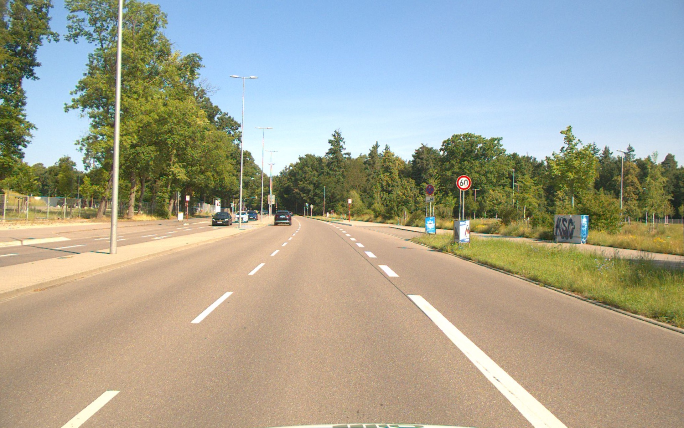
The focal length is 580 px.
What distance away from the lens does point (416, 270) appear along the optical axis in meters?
15.7

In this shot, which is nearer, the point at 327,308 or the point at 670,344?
the point at 670,344

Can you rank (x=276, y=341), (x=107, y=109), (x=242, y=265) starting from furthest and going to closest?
(x=107, y=109) → (x=242, y=265) → (x=276, y=341)

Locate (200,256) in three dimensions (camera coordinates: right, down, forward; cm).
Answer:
(-486, 146, 1897)

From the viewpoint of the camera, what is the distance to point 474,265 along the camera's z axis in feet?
57.9

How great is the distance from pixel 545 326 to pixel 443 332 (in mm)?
1791

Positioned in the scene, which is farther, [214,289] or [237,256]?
[237,256]

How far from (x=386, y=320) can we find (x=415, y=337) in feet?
3.49

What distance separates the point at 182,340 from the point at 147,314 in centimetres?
193

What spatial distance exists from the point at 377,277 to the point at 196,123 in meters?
64.7

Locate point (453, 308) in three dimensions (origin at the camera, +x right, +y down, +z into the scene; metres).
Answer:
(1.73, 1.53, 9.39)

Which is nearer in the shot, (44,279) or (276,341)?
(276,341)

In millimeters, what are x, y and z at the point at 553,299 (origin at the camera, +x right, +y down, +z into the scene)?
(3926, 1622, 10973)

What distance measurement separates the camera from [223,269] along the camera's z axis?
15.0 meters

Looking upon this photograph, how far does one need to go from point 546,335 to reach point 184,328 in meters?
4.77

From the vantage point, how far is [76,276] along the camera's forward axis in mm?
12479

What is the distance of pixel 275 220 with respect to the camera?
61.4 metres

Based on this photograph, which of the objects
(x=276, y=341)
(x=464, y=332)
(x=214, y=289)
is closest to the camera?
(x=276, y=341)

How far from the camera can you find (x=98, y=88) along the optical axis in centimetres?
5261

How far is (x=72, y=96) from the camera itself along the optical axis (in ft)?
184

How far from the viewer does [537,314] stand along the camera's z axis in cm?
922

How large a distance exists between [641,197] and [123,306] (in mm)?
57151

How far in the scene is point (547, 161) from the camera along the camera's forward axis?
115 ft
